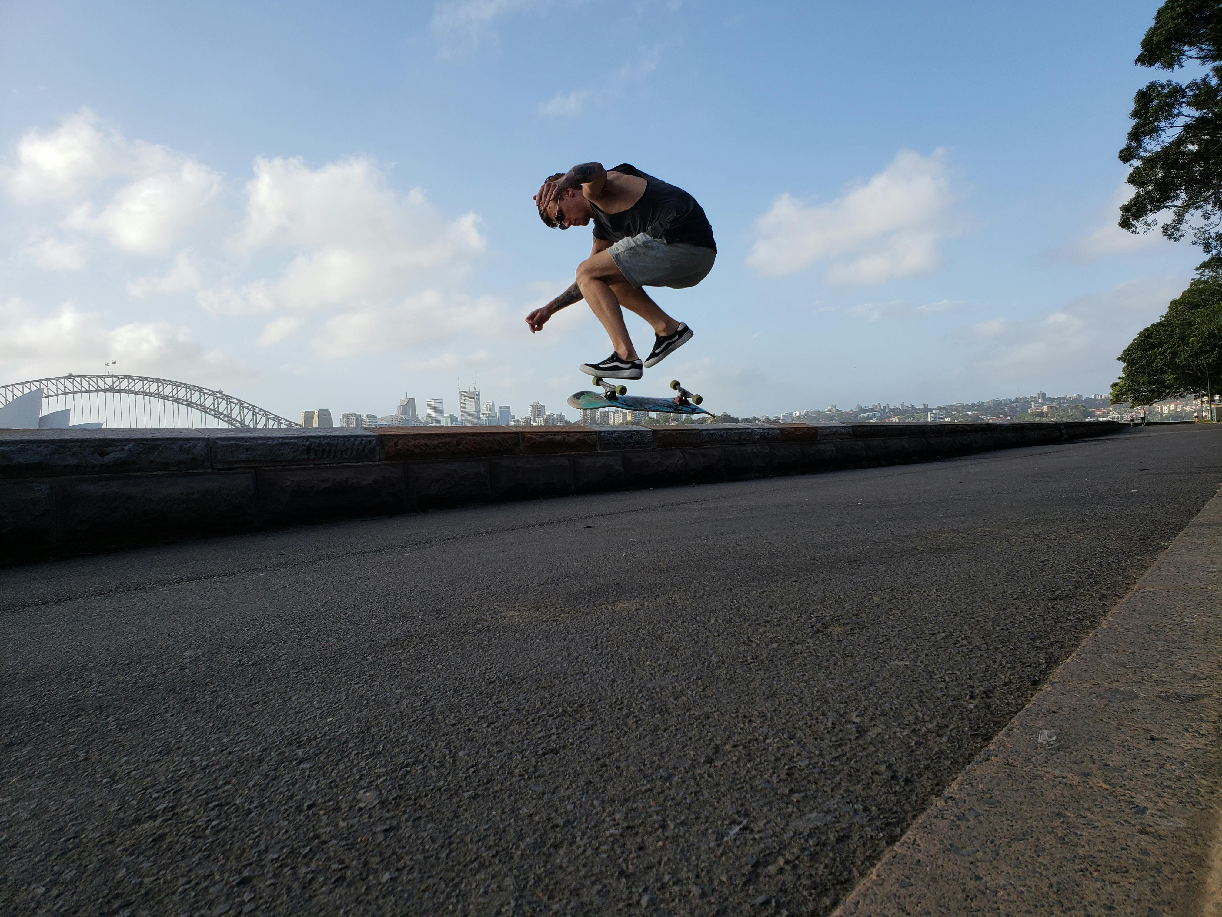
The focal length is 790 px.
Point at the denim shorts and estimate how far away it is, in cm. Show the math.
Location: (661, 262)
Endpoints: (607, 252), (711, 267)
Size in the image = √((711 - 607)² + (267 - 252)²) = 105 px
Physical size ≈ 53.1 cm
Distance = focal length × physical size / size in the image = 790 × 53.1 / 105 = 399.5 cm
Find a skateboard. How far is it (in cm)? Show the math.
Location: (637, 400)
Endpoints: (568, 396), (711, 414)
Size in the image = √((711 - 568)² + (414 - 396)²) = 144 px
Physical size ≈ 81.6 cm
Distance = focal length × physical size / size in the image = 790 × 81.6 / 144 = 447.7 cm
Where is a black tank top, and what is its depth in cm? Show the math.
Location: (656, 215)
Endpoints: (590, 206), (711, 226)
Size in the image = √((711 - 590)² + (226 - 206)²) = 123 px
Physical size ≈ 60.7 cm
Distance = focal length × physical size / size in the image = 790 × 60.7 / 123 = 389.9 cm
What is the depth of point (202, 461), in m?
2.67
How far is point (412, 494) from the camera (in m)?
3.12
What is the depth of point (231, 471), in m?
2.73
